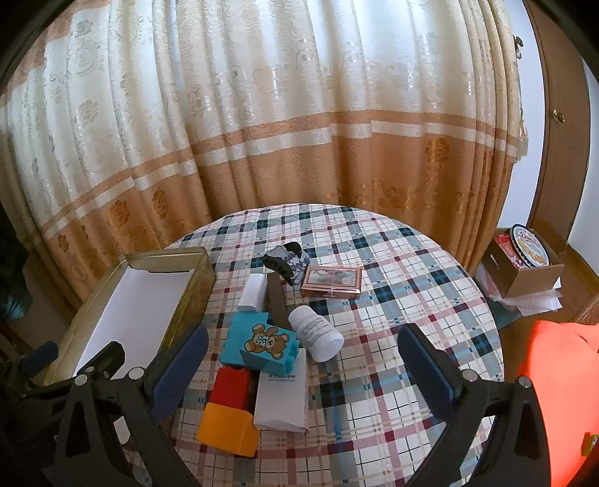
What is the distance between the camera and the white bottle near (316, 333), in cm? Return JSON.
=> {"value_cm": 20.3}
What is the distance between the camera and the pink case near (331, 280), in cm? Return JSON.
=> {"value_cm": 27.9}
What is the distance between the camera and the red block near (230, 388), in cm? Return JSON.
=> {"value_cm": 17.0}
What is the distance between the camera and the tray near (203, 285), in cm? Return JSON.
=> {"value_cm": 28.7}
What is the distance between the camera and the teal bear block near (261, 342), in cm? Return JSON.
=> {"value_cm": 17.3}
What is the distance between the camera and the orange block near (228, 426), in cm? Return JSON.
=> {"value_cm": 13.4}
